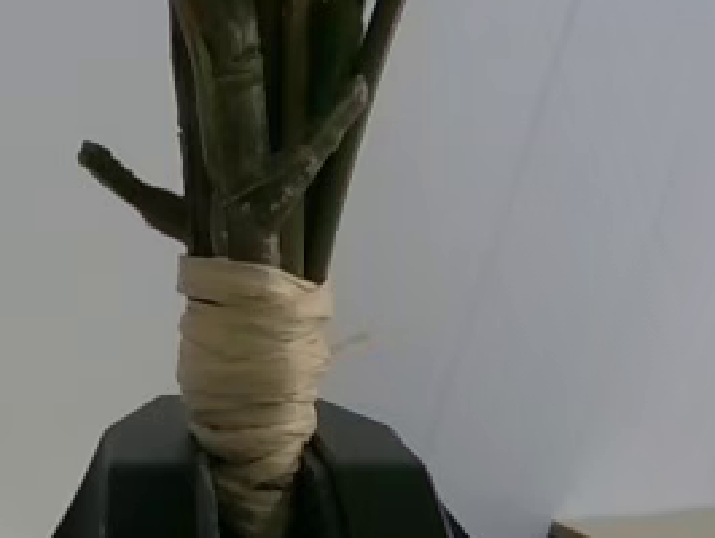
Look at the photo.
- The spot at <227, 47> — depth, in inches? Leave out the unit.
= 3.0
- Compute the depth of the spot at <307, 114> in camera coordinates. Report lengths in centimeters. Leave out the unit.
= 8.0
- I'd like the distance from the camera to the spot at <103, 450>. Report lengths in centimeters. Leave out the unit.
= 7.4
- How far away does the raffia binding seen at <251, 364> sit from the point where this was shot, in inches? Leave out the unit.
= 3.1
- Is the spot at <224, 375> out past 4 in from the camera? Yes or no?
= no
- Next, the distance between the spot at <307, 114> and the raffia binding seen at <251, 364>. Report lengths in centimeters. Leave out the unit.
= 1.9
